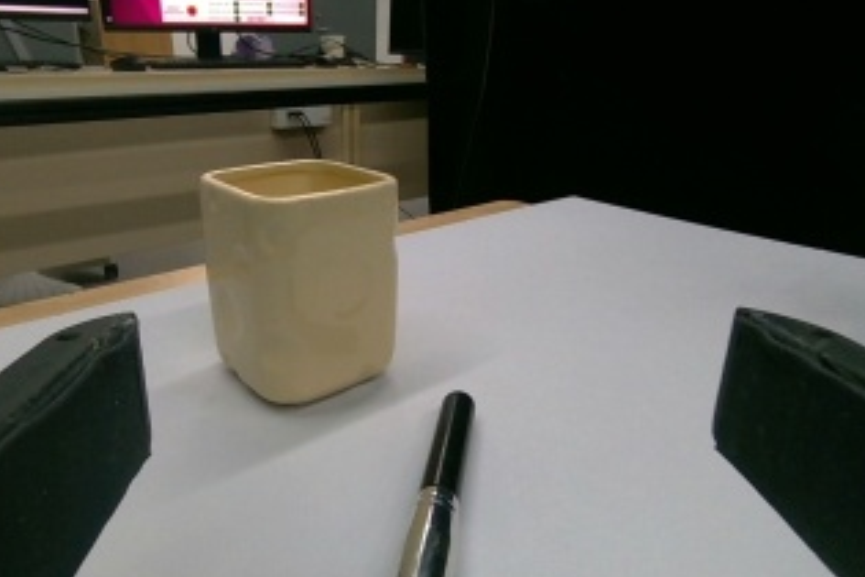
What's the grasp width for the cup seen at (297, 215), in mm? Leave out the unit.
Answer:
97
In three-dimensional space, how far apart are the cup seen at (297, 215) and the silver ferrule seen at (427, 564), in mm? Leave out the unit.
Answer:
152
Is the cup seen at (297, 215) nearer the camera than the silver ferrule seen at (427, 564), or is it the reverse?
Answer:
silver ferrule
